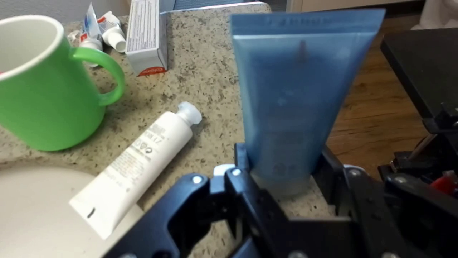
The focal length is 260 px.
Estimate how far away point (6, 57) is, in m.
0.205
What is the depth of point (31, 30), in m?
0.201
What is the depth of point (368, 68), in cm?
158.2
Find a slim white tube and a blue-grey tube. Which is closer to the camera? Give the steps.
Slim white tube: at (139, 165), depth ≈ 18.7 cm
Blue-grey tube: at (297, 82), depth ≈ 10.6 cm
Depths: 10.6 < 18.7
Answer: blue-grey tube
